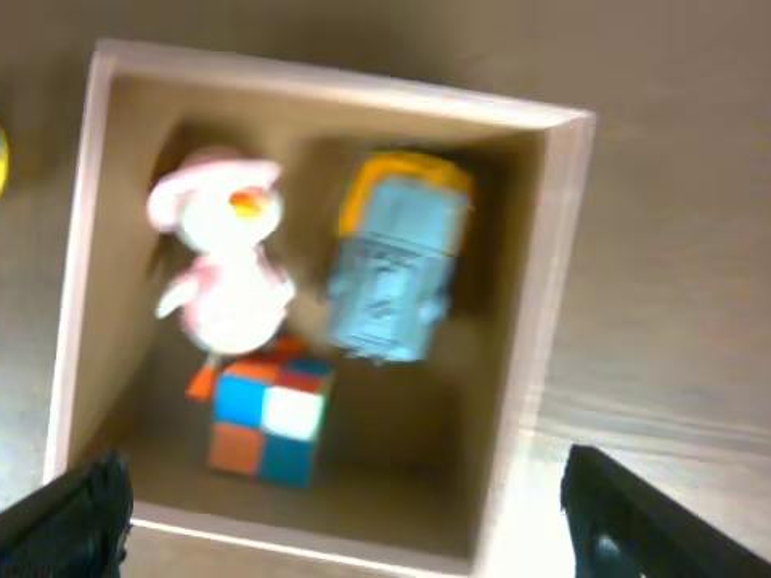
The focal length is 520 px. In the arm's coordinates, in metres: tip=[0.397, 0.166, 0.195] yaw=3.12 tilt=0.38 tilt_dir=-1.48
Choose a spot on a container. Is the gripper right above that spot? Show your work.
Container: pixel (339, 89)
Going straight down, the gripper lands at: (350, 349)
Error right in the image ≈ -0.003 m
Error up in the image ≈ 0.106 m
Image right, in the arm's axes = (cos(yaw), sin(yaw)) = (cos(3.12), sin(3.12)) = (-1.000, 0.022)
Image up, in the arm's axes = (-sin(yaw), cos(yaw)) = (-0.022, -1.000)
Move = error right × image right + error up × image up = -0.003 × (-1.000, 0.022) + 0.106 × (-0.022, -1.000) = (0.001, -0.106) m
Goal = tip + move = (0.397, 0.166) + (0.001, -0.106) = (0.398, 0.060) m
Distance to move = √(0.001² + (-0.106)²) = 0.106 m
Lined up (within 0.02 m)? 0.106 ≥ 0.02, so no
